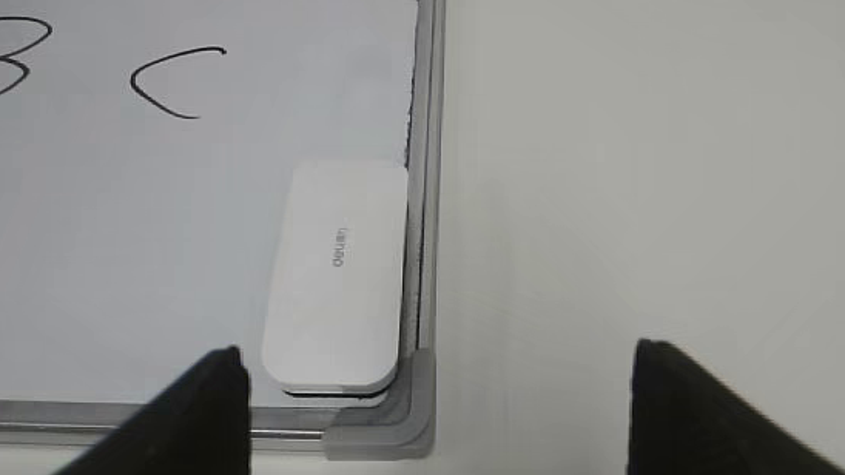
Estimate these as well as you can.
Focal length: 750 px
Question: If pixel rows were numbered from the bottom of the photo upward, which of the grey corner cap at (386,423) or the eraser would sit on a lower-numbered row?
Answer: The grey corner cap.

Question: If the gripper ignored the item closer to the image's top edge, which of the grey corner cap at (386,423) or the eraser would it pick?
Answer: The grey corner cap.

